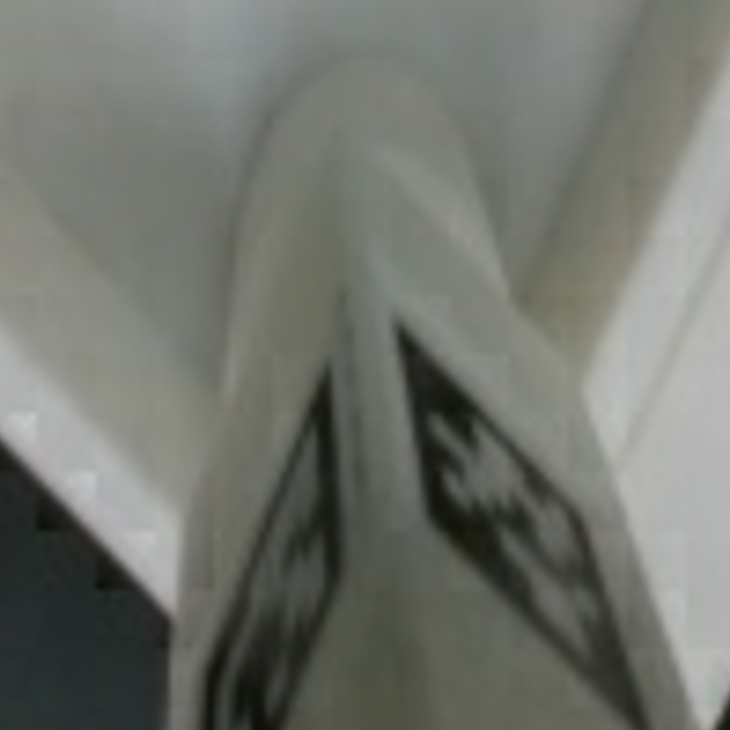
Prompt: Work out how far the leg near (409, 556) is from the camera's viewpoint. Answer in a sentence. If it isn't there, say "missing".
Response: The depth is 7.2 centimeters.

